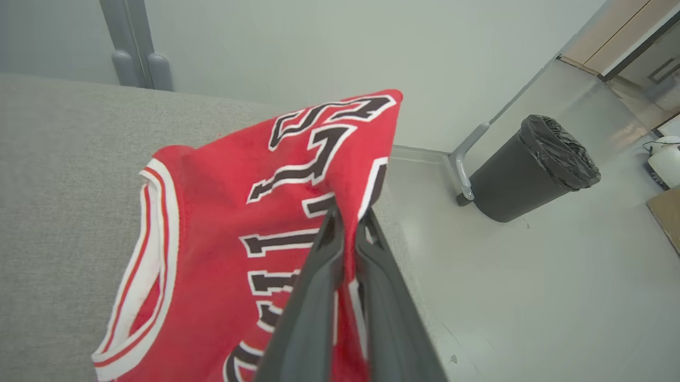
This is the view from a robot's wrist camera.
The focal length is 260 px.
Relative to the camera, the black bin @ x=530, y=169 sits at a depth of 31 in.
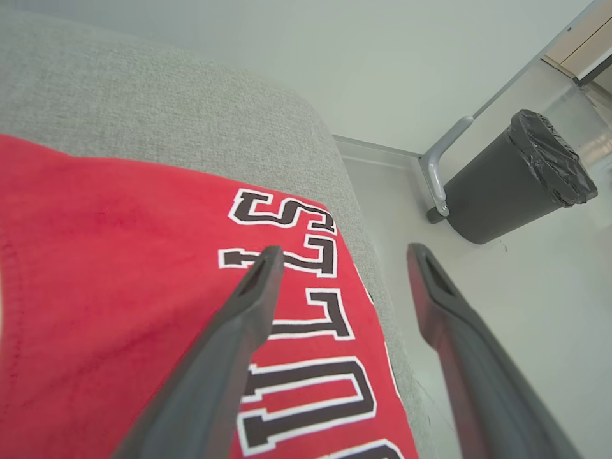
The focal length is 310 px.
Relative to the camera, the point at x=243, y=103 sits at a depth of 11 in.
